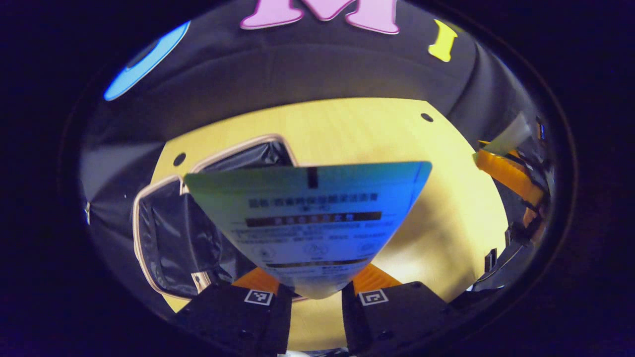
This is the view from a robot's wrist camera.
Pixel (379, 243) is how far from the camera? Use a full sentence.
The camera is separated from pixel (379, 243) by 2.1 in.
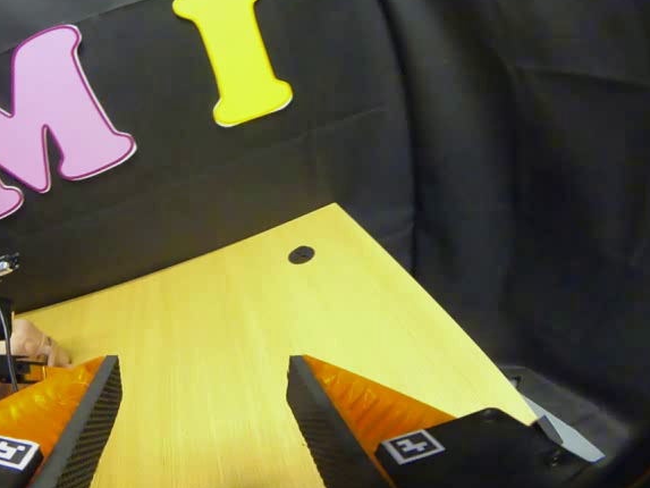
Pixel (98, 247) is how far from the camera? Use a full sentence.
The camera is separated from pixel (98, 247) by 25.3 in.
